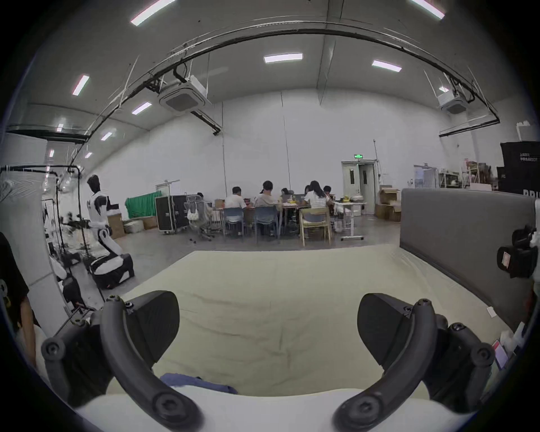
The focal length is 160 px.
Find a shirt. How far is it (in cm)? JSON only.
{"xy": [317, 203], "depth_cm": 287.3}
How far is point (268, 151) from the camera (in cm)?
579.7
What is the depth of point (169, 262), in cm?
239.1
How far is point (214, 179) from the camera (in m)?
6.276
